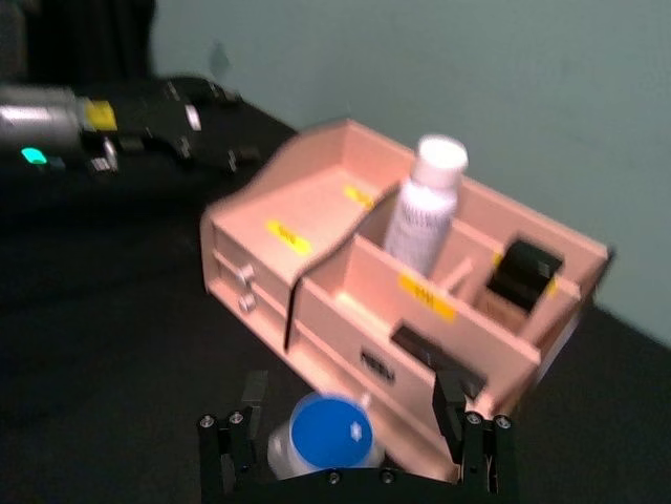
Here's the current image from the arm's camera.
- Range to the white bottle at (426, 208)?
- Around 29.0 centimetres
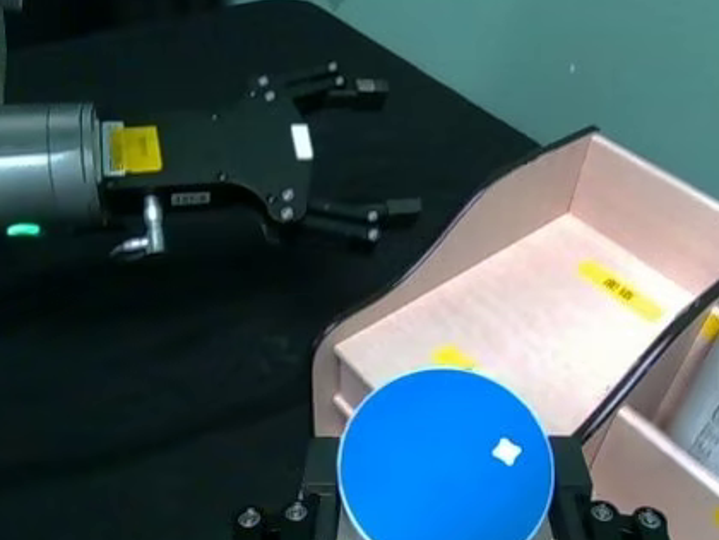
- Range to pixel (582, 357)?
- Around 31.0 centimetres
